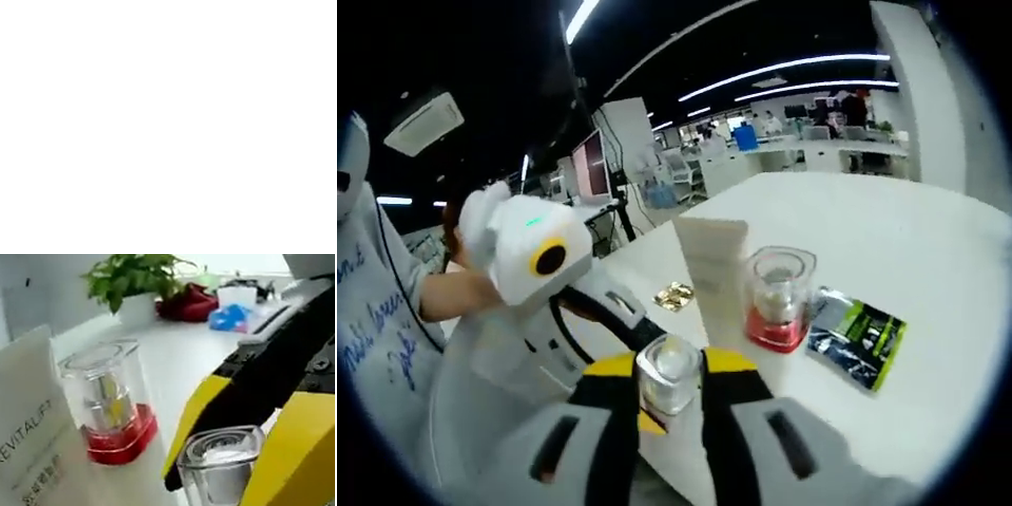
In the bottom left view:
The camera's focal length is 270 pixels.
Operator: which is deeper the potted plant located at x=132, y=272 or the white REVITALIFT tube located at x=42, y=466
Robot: The potted plant sits farther back.
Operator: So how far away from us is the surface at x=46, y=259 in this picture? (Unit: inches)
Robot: Around 95.6 in.
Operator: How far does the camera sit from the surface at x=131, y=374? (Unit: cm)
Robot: It's about 12.4 cm away.
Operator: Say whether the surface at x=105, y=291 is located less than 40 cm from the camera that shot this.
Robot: No.
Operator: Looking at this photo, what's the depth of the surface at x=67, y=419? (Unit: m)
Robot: Its depth is about 0.099 m.
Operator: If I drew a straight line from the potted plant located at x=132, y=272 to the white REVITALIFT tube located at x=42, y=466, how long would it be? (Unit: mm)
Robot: I'd say 824 mm.
